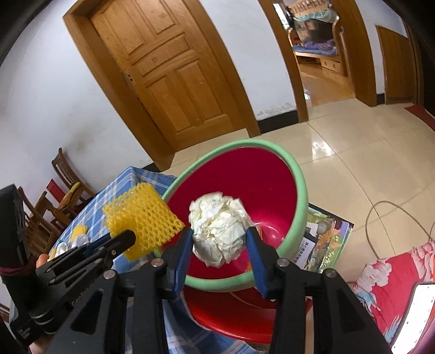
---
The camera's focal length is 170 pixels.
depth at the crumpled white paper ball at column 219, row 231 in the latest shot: 114 mm.
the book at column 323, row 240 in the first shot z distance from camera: 346 mm.
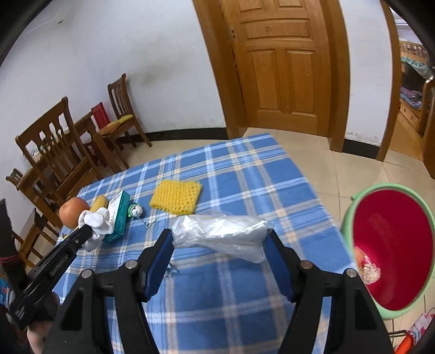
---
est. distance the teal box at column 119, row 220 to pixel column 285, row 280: 244 mm.
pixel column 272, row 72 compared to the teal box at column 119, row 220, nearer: The teal box at column 119, row 220.
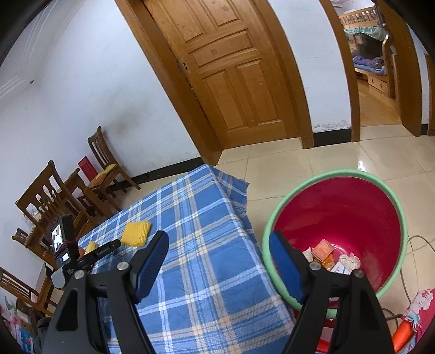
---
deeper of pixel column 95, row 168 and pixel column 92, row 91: Pixel column 95, row 168.
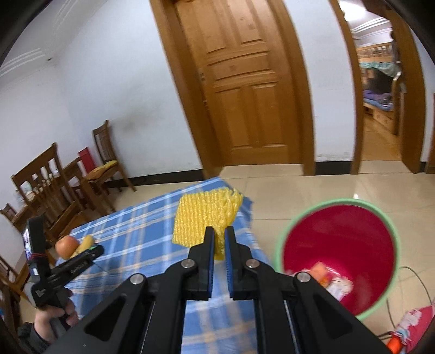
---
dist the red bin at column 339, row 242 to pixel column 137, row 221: 496 mm.
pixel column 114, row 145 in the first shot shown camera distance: 1341 mm.
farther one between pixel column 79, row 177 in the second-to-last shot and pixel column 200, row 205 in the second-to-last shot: Pixel column 79, row 177 in the second-to-last shot.
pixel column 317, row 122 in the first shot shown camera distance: 1115 mm.
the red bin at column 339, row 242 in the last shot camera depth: 313 mm.
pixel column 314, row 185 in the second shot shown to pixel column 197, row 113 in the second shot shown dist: 1136 mm.
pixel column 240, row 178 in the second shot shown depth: 270 mm.
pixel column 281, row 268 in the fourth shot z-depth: 216 mm.
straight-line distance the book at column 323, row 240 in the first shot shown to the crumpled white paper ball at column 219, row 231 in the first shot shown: 368 mm.
